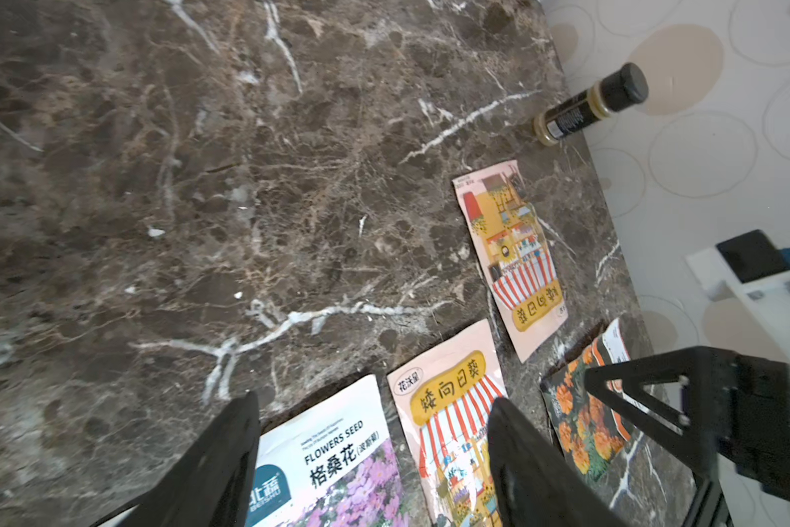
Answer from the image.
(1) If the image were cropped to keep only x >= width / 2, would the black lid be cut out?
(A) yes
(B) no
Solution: (B)
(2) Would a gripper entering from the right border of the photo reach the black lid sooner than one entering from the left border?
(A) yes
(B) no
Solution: (A)
